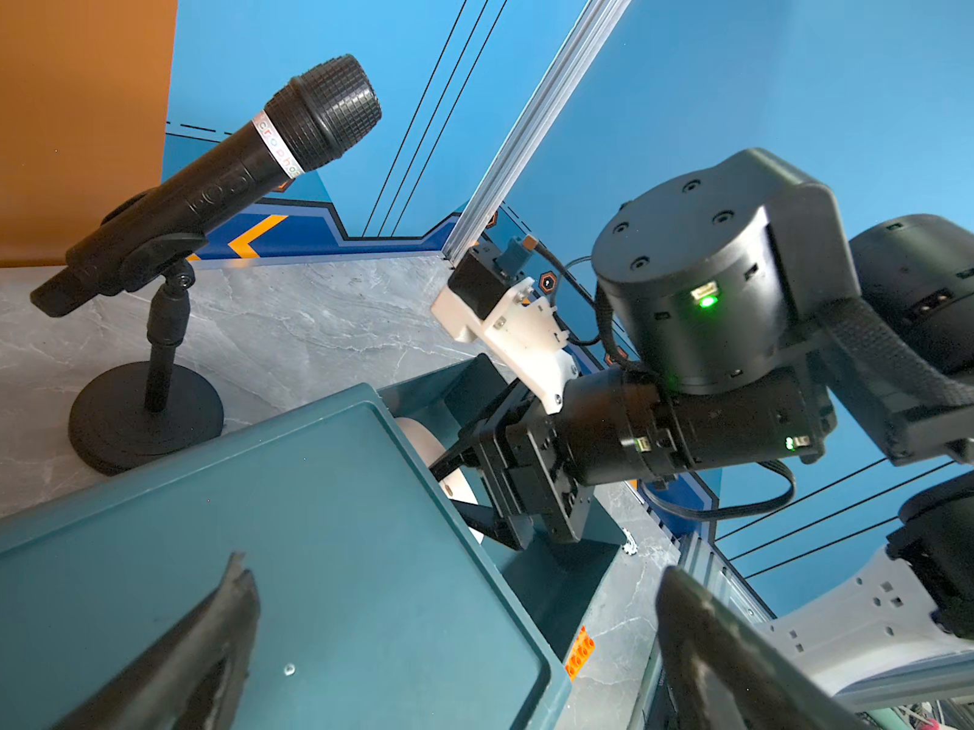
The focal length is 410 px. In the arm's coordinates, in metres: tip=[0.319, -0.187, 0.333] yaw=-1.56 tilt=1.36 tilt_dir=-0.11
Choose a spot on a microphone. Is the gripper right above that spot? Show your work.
Microphone: pixel (322, 112)
Spot straight below the gripper: (326, 688)
Error right in the image ≈ -0.093 m
Error up in the image ≈ 0.221 m
Image right, in the arm's axes = (cos(yaw), sin(yaw)) = (cos(-1.56), sin(-1.56)) = (0.011, -1.000)
Image up, in the arm's axes = (-sin(yaw), cos(yaw)) = (1.000, 0.011)
Move = error right · image right + error up · image up = -0.093 · (0.011, -1.000) + 0.221 · (1.000, 0.011) = (0.220, 0.095) m
New position = tip + move = (0.319, -0.187) + (0.220, 0.095) = (0.539, -0.092) m
Length of the move = √(0.220² + 0.095²) = 0.240 m
Lined up (within 0.02 m)? 0.240 ≥ 0.02, so no
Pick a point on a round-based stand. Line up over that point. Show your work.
Round-based stand: pixel (119, 434)
Spot straight below the gripper: (326, 688)
Error right in the image ≈ -0.161 m
Error up in the image ≈ 0.184 m
Image right, in the arm's axes = (cos(yaw), sin(yaw)) = (cos(-1.56), sin(-1.56)) = (0.011, -1.000)
Image up, in the arm's axes = (-sin(yaw), cos(yaw)) = (1.000, 0.011)
Move = error right · image right + error up · image up = -0.161 · (0.011, -1.000) + 0.184 · (1.000, 0.011) = (0.182, 0.163) m
New position = tip + move = (0.319, -0.187) + (0.182, 0.163) = (0.501, -0.024) m
Length of the move = √(0.182² + 0.163²) = 0.244 m
Lined up before moving (within 0.02 m)? 0.244 ≥ 0.02, so no
